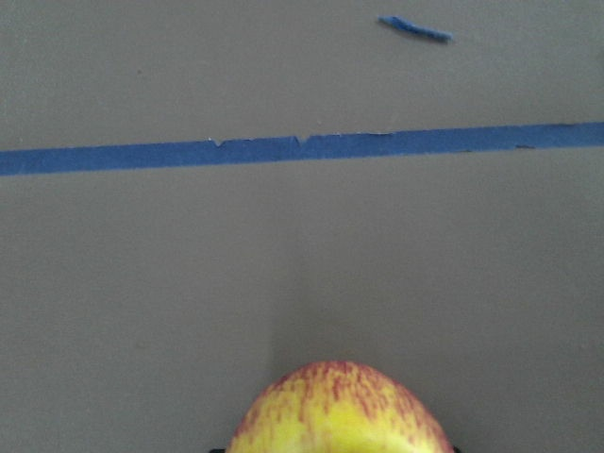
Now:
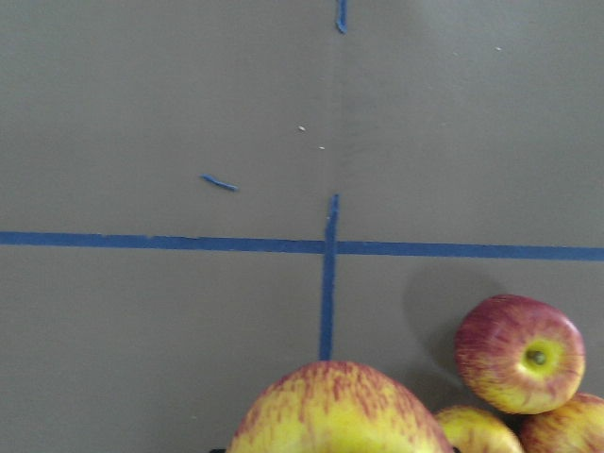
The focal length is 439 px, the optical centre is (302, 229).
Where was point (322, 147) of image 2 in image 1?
out of view
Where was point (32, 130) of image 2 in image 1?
out of view
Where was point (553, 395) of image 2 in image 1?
out of view
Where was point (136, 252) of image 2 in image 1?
[283, 169]
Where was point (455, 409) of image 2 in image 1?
out of view
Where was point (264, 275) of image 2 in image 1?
[525, 191]
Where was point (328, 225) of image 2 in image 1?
out of view
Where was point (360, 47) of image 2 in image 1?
out of view
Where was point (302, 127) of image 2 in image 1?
out of view
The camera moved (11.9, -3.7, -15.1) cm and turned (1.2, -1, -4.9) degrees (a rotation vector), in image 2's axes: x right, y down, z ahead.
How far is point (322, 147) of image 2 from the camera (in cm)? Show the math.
Match in image 1: out of view, so can't triangulate
Depth by eye ≈ 33.4 cm
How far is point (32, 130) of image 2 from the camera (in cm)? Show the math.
Match in image 1: out of view, so can't triangulate
Depth by eye ≈ 33.2 cm
